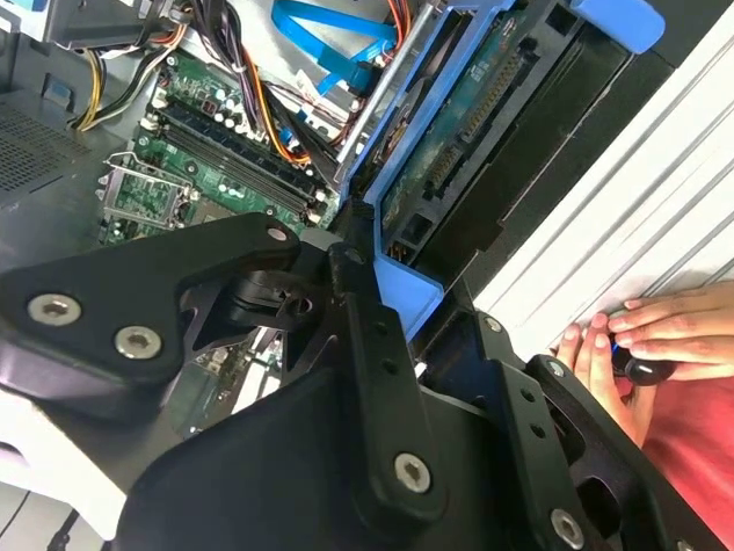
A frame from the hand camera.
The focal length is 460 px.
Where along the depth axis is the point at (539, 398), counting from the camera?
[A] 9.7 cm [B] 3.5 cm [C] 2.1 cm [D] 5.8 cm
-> [A] 9.7 cm
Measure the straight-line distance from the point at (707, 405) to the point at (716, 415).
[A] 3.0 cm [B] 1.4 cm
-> [B] 1.4 cm
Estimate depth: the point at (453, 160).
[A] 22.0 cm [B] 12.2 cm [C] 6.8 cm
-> [B] 12.2 cm
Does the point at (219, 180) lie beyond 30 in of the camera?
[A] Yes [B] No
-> [B] No
